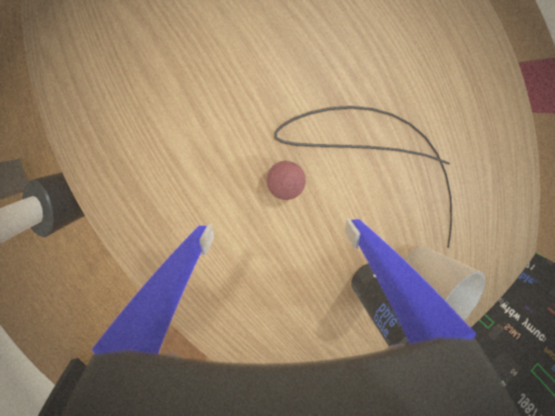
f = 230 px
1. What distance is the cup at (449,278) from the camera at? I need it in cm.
20.0 cm
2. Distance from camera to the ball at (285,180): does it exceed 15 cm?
Yep
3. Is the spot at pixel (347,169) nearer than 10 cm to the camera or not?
Nope
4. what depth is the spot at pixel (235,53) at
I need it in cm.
20.5 cm
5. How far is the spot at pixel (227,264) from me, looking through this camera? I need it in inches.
10.6 in
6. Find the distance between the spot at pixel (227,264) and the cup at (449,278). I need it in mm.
266 mm
